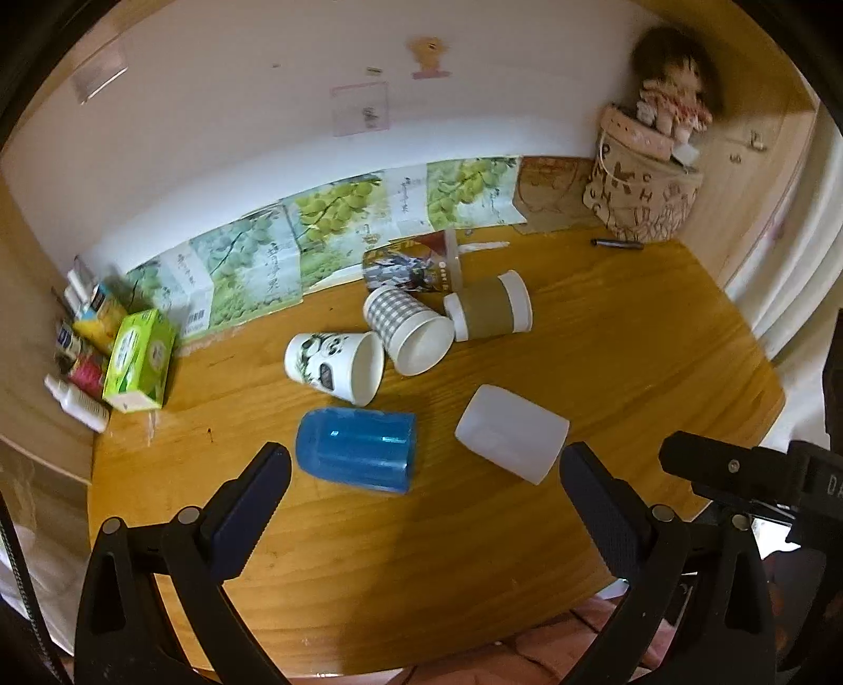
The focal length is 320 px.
Which way should I push the brown paper cup at pixel (496, 305) to get it closer to the blue cup at pixel (364, 448): left or right, from the camera's view?
Left
Shifting the white cup at pixel (501, 427) which way, right or left in the camera view, would widen the horizontal gap between it and the blue cup at pixel (364, 448)?
Right
